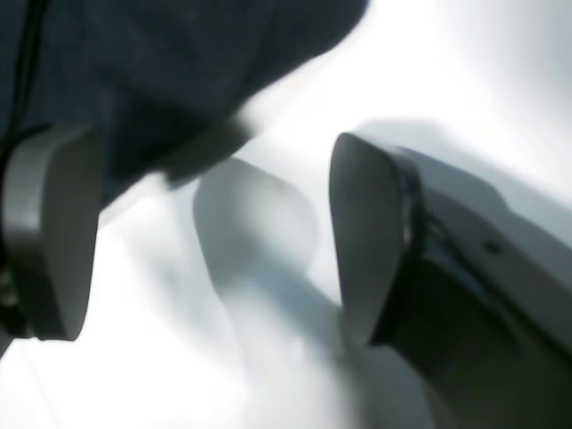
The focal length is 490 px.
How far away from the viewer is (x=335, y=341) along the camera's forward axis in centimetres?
13.8

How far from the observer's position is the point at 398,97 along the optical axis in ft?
0.40

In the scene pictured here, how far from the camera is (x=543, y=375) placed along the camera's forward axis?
6.3 cm

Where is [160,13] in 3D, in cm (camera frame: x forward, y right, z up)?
(13.6, -3.6, 5.8)

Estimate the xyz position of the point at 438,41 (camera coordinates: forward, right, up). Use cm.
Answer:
(11.7, 3.4, 3.9)

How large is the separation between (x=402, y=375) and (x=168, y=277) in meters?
0.07

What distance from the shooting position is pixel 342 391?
0.14 m

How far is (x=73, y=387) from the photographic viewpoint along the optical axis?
0.18 m

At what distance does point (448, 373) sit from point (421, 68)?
7.1 cm

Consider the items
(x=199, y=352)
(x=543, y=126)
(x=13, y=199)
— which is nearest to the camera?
(x=13, y=199)

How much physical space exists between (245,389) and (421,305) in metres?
0.09

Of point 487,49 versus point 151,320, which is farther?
point 151,320

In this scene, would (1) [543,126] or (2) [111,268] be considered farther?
(2) [111,268]

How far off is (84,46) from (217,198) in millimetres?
65

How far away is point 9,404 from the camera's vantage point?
7.88 inches

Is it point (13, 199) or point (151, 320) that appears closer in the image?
point (13, 199)

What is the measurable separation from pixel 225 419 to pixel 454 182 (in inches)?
3.94

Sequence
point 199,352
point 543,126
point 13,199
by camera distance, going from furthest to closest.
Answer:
point 199,352
point 543,126
point 13,199

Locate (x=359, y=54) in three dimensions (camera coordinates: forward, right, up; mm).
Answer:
(123, 17, 39)

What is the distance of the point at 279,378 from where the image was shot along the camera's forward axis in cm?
14.7

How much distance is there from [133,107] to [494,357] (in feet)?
0.38

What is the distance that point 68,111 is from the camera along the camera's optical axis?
0.15 meters

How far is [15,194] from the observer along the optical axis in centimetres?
7.3
